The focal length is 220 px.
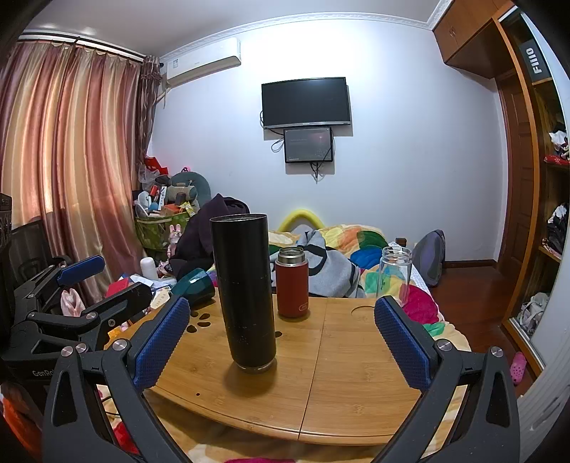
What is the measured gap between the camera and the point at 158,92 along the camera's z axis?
1.827m

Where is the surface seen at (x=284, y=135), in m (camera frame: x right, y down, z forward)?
(0.034, -0.847, 1.710)

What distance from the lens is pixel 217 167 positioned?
77.64 inches

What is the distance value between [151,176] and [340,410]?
2.376m

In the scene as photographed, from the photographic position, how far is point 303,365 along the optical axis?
0.886 ft

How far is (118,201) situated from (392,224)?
2439mm

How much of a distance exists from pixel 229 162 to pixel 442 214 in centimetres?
203.1

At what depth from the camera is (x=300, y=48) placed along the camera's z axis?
4.787 feet

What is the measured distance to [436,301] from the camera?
1305 mm

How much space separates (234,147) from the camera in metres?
1.882

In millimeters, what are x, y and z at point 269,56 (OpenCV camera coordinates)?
(-95, -1672, 1541)

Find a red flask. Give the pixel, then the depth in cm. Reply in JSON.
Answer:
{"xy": [292, 283], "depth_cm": 38.1}

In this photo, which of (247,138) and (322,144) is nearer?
(322,144)

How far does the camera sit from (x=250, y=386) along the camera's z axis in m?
0.233

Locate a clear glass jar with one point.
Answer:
[394,272]

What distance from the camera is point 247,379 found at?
24.5cm

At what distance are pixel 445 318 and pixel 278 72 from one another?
237.8 centimetres

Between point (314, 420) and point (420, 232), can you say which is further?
point (420, 232)
